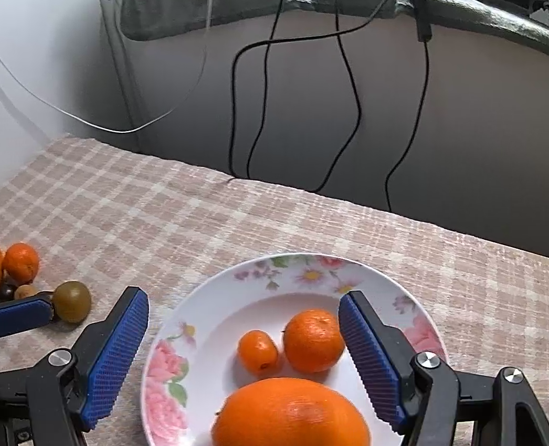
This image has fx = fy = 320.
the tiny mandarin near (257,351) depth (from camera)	0.184 m
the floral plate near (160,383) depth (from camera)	0.164 m
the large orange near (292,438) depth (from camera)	0.112 m
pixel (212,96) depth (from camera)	0.455 m
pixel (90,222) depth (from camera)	0.298 m
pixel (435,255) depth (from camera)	0.262 m
